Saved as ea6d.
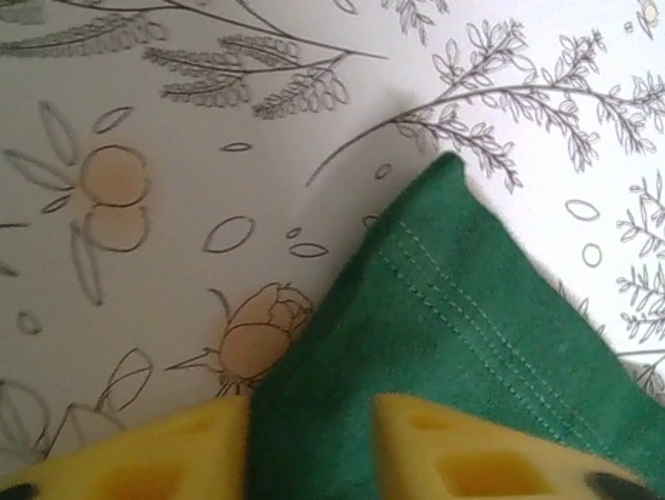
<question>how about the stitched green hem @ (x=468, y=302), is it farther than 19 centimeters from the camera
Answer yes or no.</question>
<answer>No.</answer>
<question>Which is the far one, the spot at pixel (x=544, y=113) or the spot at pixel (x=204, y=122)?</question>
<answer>spot at pixel (x=544, y=113)</answer>
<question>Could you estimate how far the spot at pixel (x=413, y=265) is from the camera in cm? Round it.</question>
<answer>11</answer>
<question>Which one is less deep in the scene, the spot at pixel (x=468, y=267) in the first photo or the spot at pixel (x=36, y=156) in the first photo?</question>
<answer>spot at pixel (x=36, y=156) in the first photo</answer>
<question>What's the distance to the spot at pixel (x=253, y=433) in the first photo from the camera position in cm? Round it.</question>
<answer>10</answer>
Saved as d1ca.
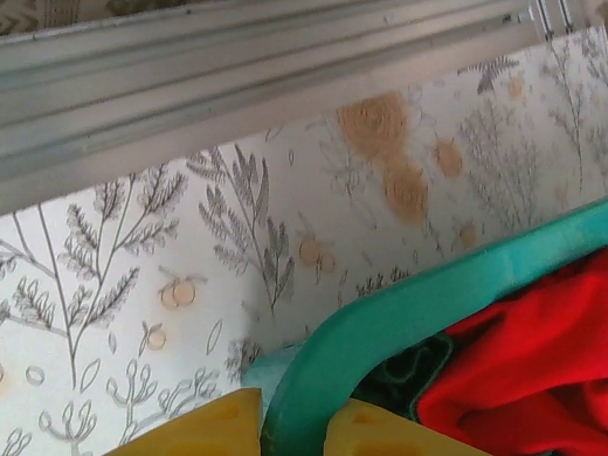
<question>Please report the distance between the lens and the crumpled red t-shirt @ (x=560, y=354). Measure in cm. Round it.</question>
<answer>12</answer>
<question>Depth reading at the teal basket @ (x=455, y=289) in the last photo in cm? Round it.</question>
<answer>10</answer>
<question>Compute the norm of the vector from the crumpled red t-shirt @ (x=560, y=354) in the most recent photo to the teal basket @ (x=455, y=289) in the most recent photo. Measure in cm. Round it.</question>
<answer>5</answer>
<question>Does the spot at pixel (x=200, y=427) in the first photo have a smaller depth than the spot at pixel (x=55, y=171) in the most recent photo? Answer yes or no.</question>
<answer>Yes.</answer>
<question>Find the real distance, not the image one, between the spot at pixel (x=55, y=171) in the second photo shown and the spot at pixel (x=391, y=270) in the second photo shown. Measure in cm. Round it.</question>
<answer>16</answer>
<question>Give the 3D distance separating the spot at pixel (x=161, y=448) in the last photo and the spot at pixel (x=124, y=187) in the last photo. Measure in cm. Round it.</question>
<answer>12</answer>
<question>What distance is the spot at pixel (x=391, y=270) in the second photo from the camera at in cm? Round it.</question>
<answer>23</answer>
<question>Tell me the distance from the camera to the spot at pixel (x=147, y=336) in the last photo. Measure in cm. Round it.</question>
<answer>17</answer>
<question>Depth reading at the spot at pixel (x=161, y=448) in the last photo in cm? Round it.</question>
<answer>7</answer>
